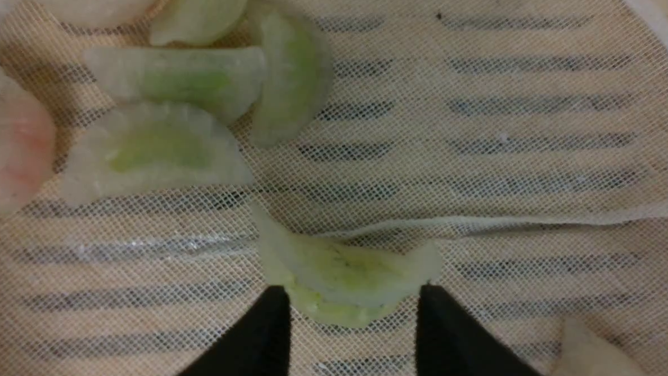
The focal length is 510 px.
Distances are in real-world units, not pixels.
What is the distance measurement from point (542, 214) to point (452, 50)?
6.5 cm

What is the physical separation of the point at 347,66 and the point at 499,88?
5.4 centimetres

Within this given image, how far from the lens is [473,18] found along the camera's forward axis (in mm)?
178

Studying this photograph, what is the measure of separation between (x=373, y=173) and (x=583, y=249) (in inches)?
3.12

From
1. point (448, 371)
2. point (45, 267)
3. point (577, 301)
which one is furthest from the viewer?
point (577, 301)

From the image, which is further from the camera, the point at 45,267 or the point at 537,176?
the point at 537,176

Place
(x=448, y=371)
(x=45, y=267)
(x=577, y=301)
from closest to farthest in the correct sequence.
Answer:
1. (x=448, y=371)
2. (x=45, y=267)
3. (x=577, y=301)

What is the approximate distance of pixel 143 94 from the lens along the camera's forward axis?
0.153 meters

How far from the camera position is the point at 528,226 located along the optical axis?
176mm

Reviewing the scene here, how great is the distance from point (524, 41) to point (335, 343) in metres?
0.123

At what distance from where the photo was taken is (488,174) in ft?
0.576

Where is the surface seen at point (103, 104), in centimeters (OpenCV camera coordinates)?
(-7.1, -2.6, 15.8)

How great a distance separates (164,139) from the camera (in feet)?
0.488

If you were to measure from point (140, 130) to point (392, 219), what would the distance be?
0.084m

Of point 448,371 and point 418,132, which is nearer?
point 448,371

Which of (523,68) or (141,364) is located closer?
(141,364)

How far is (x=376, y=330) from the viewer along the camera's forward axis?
0.167 metres

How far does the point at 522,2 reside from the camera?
180mm

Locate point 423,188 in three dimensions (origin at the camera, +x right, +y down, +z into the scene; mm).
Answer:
(31, 0, 173)

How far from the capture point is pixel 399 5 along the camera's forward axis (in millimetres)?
175

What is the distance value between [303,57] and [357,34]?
0.024 metres

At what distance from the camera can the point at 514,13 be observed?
0.180 metres

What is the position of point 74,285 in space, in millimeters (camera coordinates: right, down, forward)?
(-79, 30, 157)
